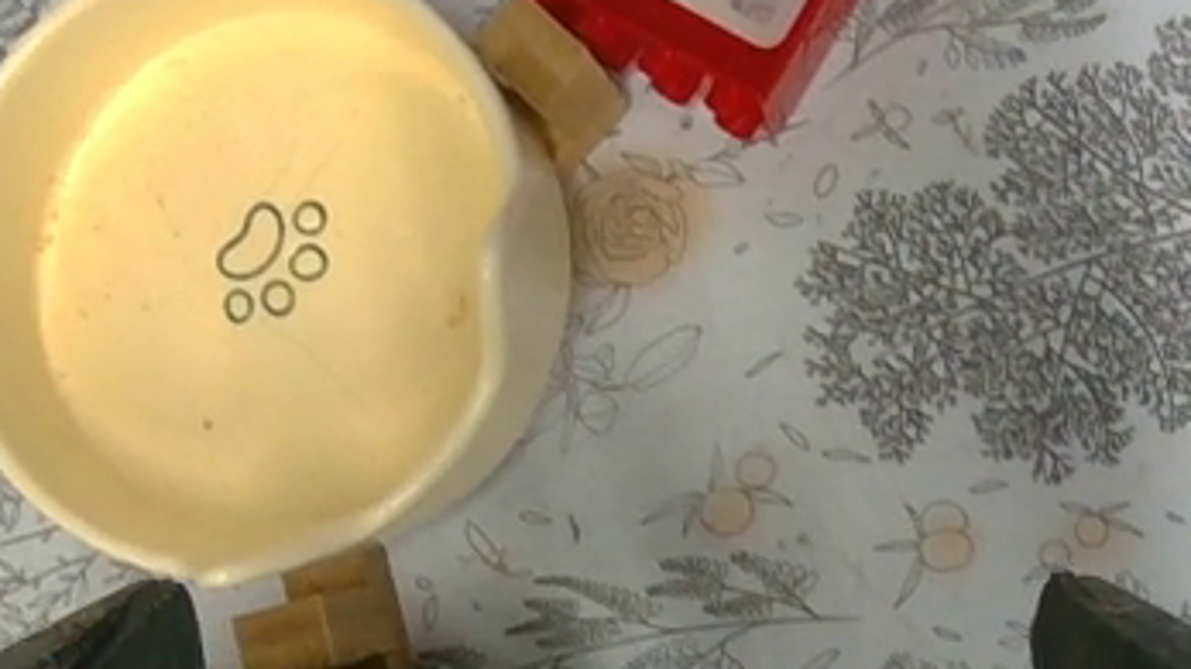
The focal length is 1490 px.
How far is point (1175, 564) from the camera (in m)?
0.310
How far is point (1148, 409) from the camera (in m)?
0.311
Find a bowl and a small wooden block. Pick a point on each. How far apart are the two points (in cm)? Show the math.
Bowl: pixel (248, 262), depth ~ 32.1 cm
Small wooden block: pixel (530, 53), depth ~ 29.0 cm
Gap in the image plane ~ 7.3 cm
Depth gap = 32.1 - 29.0 = 3.1 cm
Distance = sqrt(gap in the image plane**2 + depth gap**2) = sqrt(7.3**2 + 3.1**2) = 7.9 cm
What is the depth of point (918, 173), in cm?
32.1
